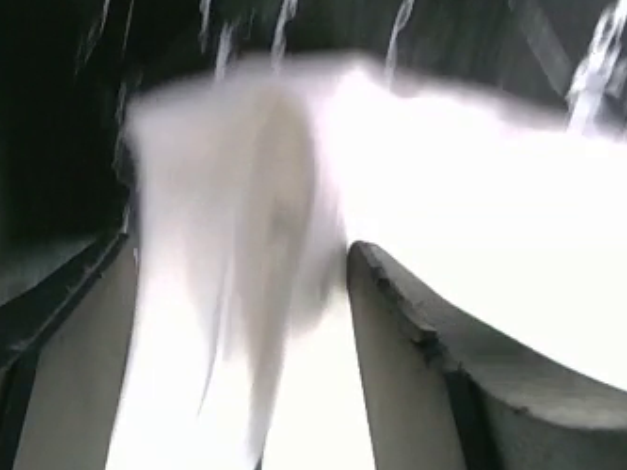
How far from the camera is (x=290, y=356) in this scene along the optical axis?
0.621 feet

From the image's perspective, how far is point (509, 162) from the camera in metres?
0.19

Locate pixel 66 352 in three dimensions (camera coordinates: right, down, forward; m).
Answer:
(-0.033, 0.016, 0.098)

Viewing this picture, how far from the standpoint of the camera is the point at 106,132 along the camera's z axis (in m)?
0.15

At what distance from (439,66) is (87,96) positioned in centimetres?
8.0

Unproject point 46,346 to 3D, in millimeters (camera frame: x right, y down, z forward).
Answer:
(-33, 14, 89)

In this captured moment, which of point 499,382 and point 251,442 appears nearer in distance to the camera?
point 499,382

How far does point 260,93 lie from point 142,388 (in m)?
0.08

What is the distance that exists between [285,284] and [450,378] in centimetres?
9.9

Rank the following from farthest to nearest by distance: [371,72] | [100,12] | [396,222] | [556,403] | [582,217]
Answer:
[582,217]
[396,222]
[371,72]
[100,12]
[556,403]

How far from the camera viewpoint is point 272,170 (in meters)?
0.17

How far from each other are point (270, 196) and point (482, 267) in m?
0.06

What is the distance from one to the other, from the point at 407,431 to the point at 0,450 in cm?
5.4

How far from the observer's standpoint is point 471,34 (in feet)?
0.56

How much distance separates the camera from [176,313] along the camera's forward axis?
17.6cm

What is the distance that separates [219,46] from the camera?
149 millimetres

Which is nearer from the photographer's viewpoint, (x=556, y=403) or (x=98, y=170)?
(x=556, y=403)

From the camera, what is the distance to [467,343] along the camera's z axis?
97mm

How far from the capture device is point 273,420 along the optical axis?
7.70 inches

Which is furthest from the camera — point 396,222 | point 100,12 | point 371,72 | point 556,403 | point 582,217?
point 582,217

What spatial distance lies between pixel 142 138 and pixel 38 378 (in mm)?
76

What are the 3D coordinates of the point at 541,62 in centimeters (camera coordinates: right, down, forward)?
(5.5, -4.2, 18.1)

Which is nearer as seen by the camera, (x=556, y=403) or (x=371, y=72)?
(x=556, y=403)
